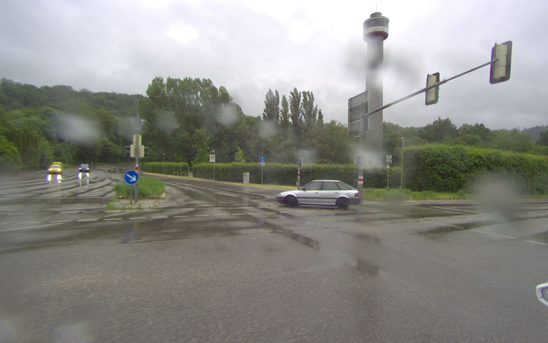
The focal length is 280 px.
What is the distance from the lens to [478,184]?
24.6 metres

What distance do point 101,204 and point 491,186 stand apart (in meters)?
29.9

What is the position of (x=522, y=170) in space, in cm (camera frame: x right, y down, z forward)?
(2346, -12, 2673)

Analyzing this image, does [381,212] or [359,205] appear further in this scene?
[359,205]

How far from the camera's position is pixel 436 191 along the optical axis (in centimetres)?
2078

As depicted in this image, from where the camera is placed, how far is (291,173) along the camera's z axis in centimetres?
3516

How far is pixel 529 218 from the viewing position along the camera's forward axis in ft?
35.2

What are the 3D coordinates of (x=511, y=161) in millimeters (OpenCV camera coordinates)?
(21807, -877, 26050)

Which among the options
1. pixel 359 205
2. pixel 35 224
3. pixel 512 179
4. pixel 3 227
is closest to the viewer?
pixel 3 227

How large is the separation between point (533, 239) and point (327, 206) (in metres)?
7.67

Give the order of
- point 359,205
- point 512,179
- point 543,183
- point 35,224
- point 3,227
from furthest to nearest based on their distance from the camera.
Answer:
point 543,183 → point 512,179 → point 359,205 → point 35,224 → point 3,227

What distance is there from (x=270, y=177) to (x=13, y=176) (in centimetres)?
3155

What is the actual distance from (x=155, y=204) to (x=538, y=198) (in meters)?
26.6

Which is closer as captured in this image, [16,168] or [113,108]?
[113,108]

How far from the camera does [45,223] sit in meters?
7.91

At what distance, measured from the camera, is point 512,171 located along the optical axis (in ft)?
84.9

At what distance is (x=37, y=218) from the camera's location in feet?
28.1

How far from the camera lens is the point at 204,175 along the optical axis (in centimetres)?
4886

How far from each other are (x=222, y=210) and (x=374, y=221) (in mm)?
5728

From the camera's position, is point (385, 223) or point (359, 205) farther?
point (359, 205)

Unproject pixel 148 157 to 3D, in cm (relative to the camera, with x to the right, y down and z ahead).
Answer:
(-563, -59, 1274)

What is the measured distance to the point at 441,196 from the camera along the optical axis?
19.6 m

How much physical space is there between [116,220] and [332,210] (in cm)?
958
